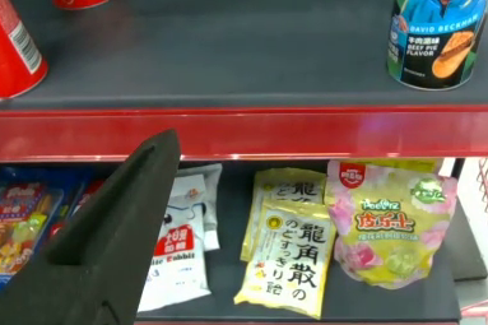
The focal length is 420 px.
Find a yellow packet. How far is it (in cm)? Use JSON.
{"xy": [296, 241], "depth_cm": 71.0}
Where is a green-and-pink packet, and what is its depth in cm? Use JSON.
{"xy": [390, 222], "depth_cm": 60.7}
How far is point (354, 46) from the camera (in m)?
0.36
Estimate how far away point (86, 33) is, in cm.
39.4
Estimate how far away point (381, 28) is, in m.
0.38
